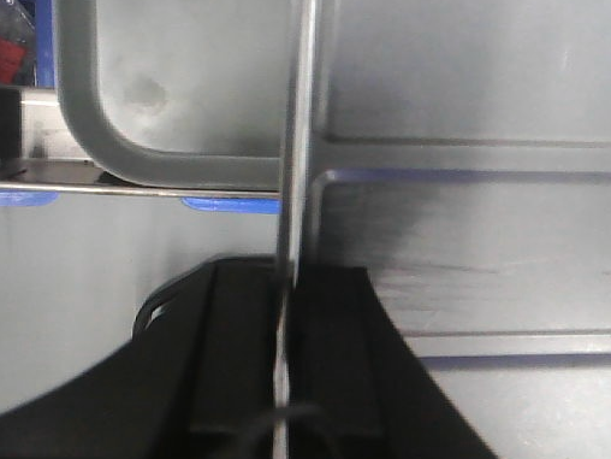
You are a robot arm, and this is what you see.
Tell which is farther away: the darker grey tray located at (x=177, y=63) or pixel (x=223, y=435).
the darker grey tray located at (x=177, y=63)
Say which is nearer to the lens: pixel (x=573, y=321) or pixel (x=6, y=417).
pixel (x=6, y=417)
Which is closer to the camera if you compare pixel (x=528, y=251) and pixel (x=372, y=335)?
pixel (x=372, y=335)
Assess if pixel (x=398, y=127) is at a larger distance from the camera than pixel (x=116, y=381).
yes
How far would I have to move to get from pixel (x=528, y=251) to the darker grey tray located at (x=177, y=63) in a straight line?
~149 mm
